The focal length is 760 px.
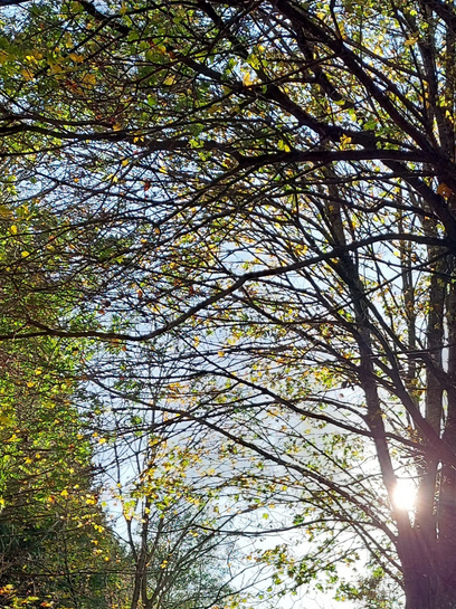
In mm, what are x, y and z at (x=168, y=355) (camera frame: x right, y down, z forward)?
(-558, 483, 7013)

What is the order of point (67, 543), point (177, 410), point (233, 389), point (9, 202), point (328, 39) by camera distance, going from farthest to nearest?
1. point (67, 543)
2. point (233, 389)
3. point (177, 410)
4. point (9, 202)
5. point (328, 39)

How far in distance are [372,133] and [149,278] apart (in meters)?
2.13

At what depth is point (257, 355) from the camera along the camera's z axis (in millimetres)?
7754

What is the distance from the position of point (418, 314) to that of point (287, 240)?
2578mm

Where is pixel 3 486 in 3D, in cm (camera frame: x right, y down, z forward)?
(-345, 281, 1150)

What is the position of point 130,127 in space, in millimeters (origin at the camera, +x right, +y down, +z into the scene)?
(-601, -1080, 4675)

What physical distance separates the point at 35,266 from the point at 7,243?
1.26ft

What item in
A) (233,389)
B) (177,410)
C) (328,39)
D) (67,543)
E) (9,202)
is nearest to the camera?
(328,39)

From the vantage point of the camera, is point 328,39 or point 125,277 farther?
point 125,277

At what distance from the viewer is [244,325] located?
345 inches

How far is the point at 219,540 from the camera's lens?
1139 centimetres

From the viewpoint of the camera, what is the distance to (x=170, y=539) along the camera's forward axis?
17623 mm

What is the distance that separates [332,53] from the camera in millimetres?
5131

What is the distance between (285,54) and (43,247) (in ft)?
7.69

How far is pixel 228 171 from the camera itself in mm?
4588

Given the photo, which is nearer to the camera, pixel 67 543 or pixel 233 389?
pixel 233 389

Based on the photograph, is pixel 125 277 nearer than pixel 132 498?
Yes

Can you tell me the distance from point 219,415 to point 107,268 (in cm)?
326

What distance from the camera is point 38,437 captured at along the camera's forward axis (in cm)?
935

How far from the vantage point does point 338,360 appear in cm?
904

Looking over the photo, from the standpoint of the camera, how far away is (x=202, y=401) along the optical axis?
828 centimetres

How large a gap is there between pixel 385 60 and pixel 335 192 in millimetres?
2555
